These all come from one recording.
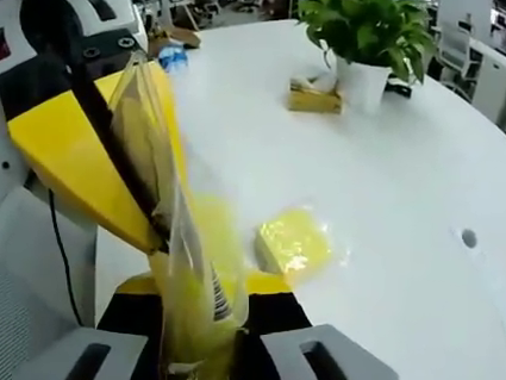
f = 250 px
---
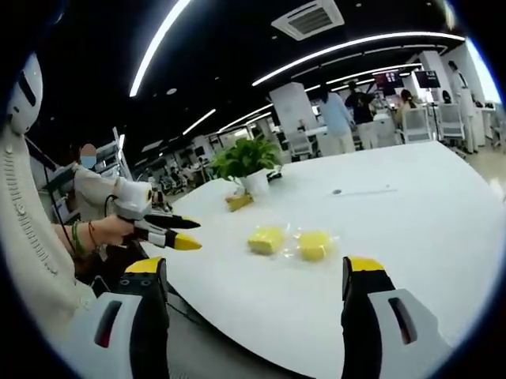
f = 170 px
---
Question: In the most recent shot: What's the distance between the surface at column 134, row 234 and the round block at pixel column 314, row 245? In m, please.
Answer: about 0.387 m

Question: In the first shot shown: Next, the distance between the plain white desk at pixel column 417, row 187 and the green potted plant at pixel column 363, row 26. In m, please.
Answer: about 0.336 m

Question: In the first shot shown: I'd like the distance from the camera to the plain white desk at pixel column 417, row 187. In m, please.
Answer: about 0.416 m

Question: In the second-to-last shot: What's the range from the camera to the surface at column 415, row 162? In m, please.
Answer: about 0.462 m

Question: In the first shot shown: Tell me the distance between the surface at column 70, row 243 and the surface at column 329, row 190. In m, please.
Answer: about 0.435 m

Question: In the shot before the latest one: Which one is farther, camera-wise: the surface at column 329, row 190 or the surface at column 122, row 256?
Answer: the surface at column 329, row 190

